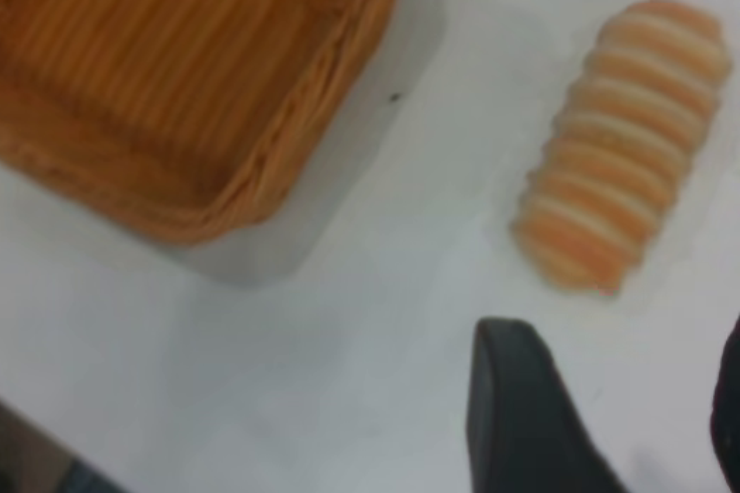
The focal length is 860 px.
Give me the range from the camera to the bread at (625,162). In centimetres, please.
38.2 cm

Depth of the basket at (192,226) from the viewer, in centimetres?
36.5 cm

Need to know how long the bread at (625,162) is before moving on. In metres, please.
0.150 m

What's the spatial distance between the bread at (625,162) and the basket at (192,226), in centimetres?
19.2 cm

